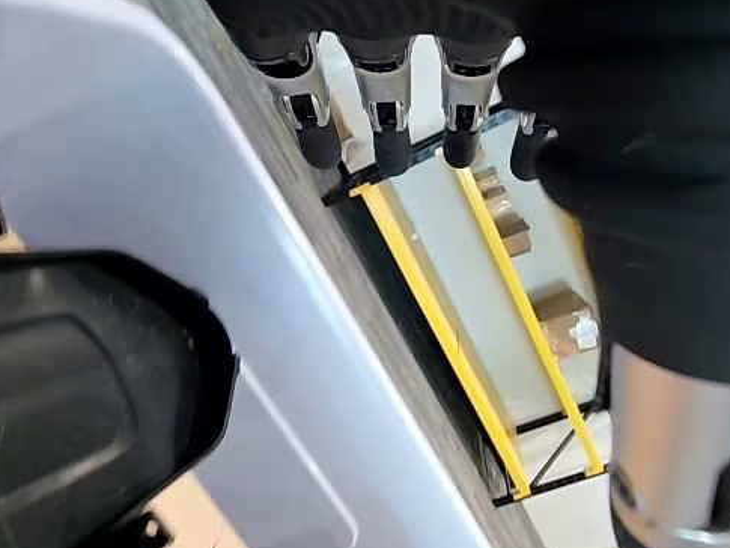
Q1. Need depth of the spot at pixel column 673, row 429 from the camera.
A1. approximately 63 mm

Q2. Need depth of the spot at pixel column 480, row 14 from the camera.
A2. approximately 68 mm

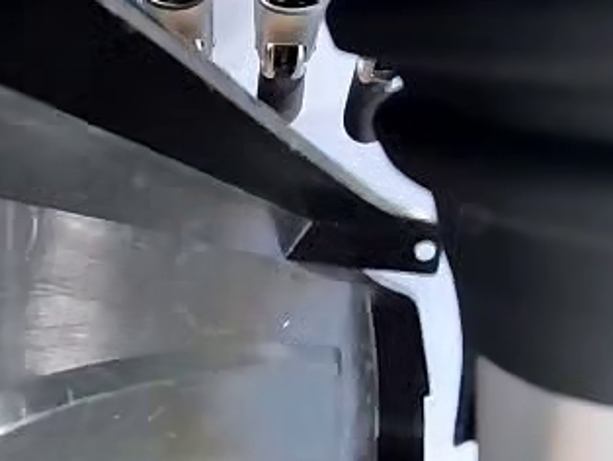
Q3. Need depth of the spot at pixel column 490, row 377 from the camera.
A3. approximately 75 mm

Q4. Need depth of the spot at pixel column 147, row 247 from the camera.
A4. approximately 126 mm

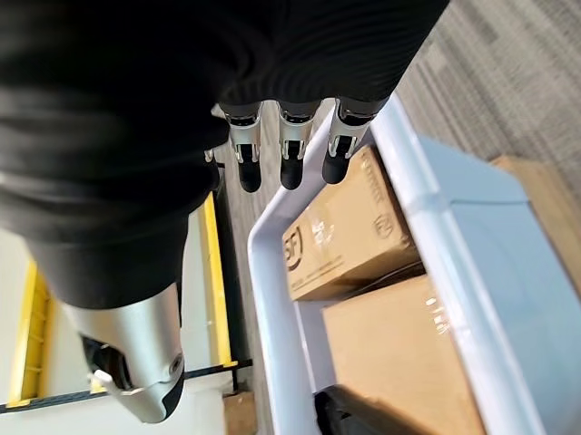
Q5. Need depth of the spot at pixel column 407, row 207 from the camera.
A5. approximately 185 mm

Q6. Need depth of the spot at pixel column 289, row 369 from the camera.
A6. approximately 468 mm

